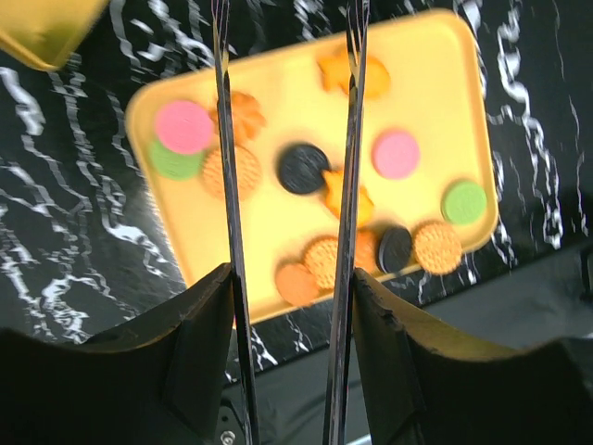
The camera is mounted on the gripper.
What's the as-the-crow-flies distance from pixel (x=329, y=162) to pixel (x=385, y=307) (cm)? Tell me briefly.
A string stretched from pixel (x=329, y=162) to pixel (x=385, y=307) would measure 24.4 cm.
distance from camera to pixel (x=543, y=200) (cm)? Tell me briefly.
Along the camera's viewing axis, pixel (x=543, y=200) is 38.0 cm out.
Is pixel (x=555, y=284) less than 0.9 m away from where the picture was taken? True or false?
true
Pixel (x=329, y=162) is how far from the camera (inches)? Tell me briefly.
The camera sees pixel (x=329, y=162) at a depth of 12.9 in.
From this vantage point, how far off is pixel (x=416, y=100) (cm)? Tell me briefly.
Pixel (x=416, y=100) lies at roughly 33.1 cm from the camera.
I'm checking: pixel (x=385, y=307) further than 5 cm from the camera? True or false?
true
